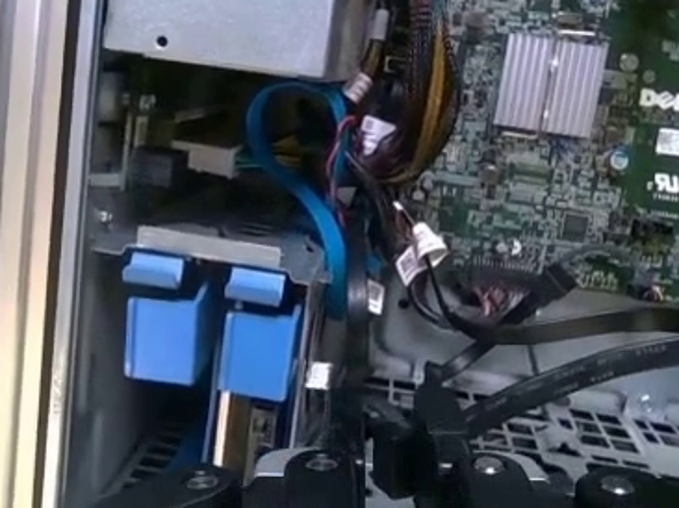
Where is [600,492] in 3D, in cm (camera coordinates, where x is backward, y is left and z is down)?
(-11.0, -3.8, 3.4)

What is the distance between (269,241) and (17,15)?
0.230m

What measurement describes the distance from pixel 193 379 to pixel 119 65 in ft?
0.319

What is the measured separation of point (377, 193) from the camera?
0.268 m

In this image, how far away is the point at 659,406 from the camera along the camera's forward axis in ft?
1.226

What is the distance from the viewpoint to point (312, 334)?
23.9cm

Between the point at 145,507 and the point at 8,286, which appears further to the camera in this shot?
the point at 8,286

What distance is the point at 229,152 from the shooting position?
0.866 ft

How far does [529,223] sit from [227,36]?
197 millimetres

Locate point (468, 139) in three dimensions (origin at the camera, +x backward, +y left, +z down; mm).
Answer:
(-337, -59, -53)

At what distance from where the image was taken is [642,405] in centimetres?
37.4

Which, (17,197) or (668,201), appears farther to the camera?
(17,197)

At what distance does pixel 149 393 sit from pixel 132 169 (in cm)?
12.7

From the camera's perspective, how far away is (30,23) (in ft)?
1.180

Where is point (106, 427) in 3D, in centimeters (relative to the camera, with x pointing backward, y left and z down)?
(-27.4, 8.6, 6.3)

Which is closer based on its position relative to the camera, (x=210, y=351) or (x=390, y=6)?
(x=210, y=351)

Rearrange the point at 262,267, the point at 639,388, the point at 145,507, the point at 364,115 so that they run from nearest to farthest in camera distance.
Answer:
1. the point at 145,507
2. the point at 262,267
3. the point at 364,115
4. the point at 639,388

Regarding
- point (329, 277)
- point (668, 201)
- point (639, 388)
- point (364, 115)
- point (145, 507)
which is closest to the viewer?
point (145, 507)

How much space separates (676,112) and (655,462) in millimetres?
154

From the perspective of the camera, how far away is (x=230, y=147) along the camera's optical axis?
0.871 feet

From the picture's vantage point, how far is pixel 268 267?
21.8 centimetres

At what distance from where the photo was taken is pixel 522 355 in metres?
0.358

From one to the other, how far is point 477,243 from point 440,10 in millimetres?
128
